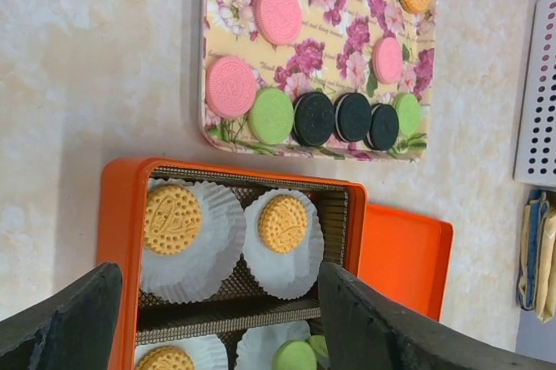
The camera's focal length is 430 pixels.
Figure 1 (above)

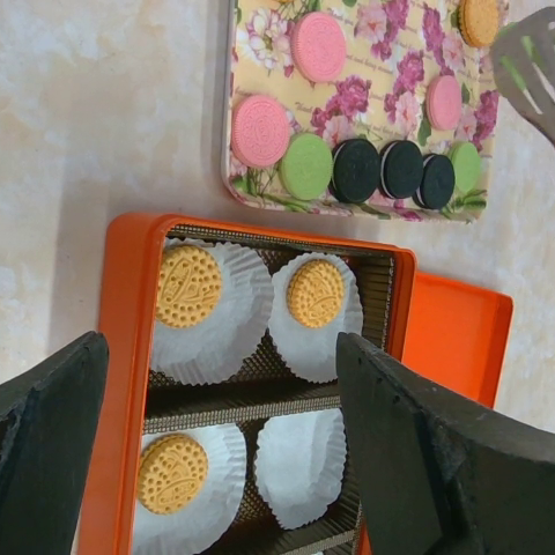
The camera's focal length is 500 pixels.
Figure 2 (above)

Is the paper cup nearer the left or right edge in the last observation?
left

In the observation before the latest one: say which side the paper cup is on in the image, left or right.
left

